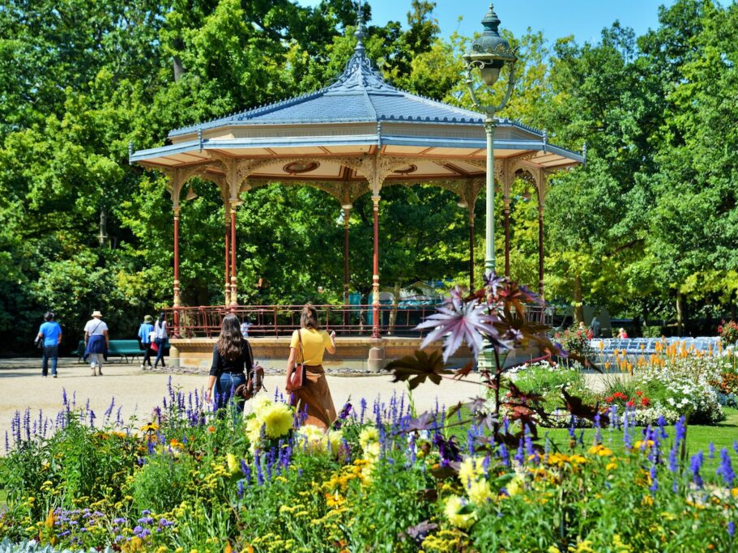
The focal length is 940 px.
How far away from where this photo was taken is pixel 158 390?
1802cm

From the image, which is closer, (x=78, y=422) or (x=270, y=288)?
(x=78, y=422)

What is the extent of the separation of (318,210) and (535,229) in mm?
14779

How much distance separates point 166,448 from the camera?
6.60 m

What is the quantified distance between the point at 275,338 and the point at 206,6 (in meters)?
15.3

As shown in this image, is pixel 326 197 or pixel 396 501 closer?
pixel 396 501

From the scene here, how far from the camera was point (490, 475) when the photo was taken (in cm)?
471

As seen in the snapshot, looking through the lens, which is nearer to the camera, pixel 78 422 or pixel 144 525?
pixel 144 525

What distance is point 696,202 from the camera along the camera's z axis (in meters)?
32.9

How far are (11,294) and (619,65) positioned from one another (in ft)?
86.9

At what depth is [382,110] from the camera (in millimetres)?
22764

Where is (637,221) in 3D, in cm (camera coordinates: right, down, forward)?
(1087, -223, 3804)

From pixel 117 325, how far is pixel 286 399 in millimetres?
25931

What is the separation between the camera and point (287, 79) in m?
30.8

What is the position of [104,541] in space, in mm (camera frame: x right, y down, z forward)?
(-1713, 1714, 6116)

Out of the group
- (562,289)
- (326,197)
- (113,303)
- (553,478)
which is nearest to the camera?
(553,478)

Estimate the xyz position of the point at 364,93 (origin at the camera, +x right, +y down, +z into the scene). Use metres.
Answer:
(-0.10, -4.71, 24.25)

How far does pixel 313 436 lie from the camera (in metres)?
5.95

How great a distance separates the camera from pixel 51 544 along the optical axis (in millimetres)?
6060

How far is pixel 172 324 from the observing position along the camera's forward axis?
2763 cm

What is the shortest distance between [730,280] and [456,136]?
68.6ft

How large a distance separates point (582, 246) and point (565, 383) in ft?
93.8

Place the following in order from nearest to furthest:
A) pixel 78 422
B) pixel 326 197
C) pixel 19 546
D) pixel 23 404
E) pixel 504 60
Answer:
1. pixel 19 546
2. pixel 78 422
3. pixel 504 60
4. pixel 23 404
5. pixel 326 197
